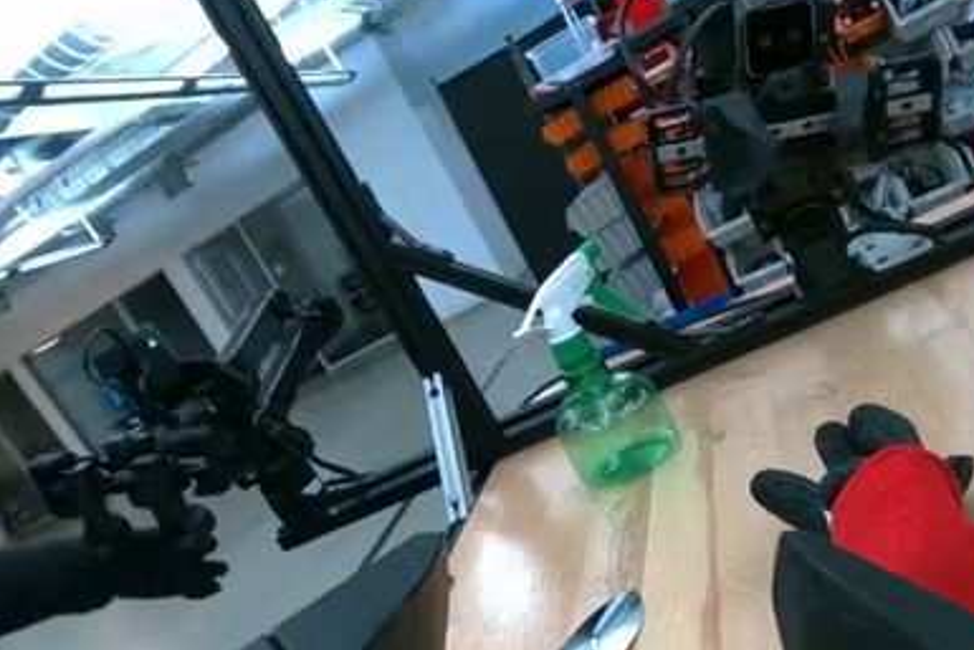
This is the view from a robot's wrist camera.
**To place a caption next to the red glove at 891,486 inside the gap between the red glove at 891,486 and the gripper, should it sit to the right or left of the red glove at 891,486?**
left

**If the image were mirrored left to right before planning, on which side, right or left, would the red glove at 891,486 appear?**
left

